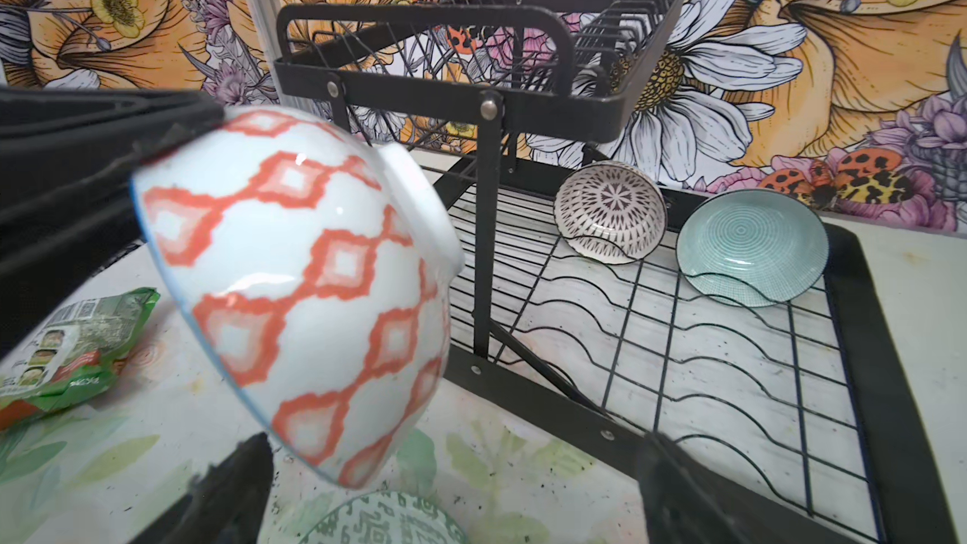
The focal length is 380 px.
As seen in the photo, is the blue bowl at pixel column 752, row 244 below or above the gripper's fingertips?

above

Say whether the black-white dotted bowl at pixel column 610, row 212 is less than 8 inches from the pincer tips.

no

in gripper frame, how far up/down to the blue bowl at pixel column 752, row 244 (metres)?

0.077 metres down

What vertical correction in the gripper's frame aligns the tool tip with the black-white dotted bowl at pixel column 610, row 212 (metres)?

0.082 metres down

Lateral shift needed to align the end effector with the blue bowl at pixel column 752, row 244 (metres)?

0.287 metres right

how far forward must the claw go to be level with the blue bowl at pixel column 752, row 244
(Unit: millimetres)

roughly 255 millimetres

